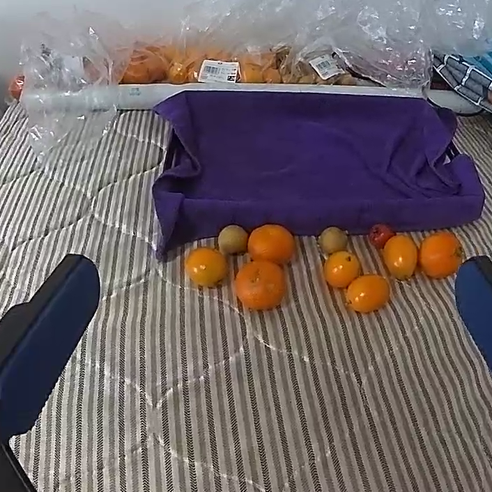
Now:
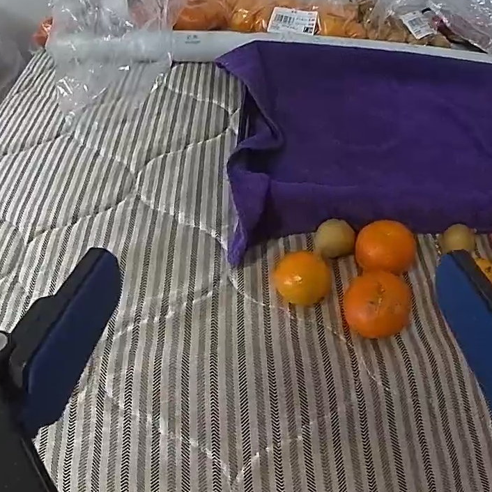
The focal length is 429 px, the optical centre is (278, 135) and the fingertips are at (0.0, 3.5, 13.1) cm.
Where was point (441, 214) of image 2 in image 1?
[322, 221]
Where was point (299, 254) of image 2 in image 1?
[204, 250]
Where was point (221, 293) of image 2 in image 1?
[151, 279]
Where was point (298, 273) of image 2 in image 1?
[202, 263]
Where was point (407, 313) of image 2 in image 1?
[283, 292]
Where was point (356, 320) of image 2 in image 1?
[243, 295]
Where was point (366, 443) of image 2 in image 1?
[251, 385]
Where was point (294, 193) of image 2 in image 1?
[204, 207]
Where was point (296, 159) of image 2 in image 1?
[211, 183]
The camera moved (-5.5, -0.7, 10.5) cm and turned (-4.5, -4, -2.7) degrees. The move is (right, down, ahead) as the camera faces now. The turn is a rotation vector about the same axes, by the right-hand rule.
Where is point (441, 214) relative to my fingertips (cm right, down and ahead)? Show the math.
Match in image 1: (322, 221)
Lens distortion: too large to triangulate
Depth ≈ 28.4 cm
Right of the camera ≈ 11.5 cm
Down from the camera ≈ 5.6 cm
Offset = (right, down, depth) - fingertips = (11.5, 5.6, 28.4) - (0.0, 3.5, 13.1) = (11.5, 2.1, 15.3) cm
Between the fingers? no
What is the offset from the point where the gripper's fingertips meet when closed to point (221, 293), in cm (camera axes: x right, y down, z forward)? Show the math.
Match in image 1: (151, 279)
Lens distortion: too large to triangulate
Depth ≈ 25.5 cm
Right of the camera ≈ -3.5 cm
Down from the camera ≈ 9.9 cm
Offset = (right, down, depth) - fingertips = (-3.5, 9.9, 25.5) - (0.0, 3.5, 13.1) = (-3.5, 6.4, 12.4) cm
Between the fingers? no
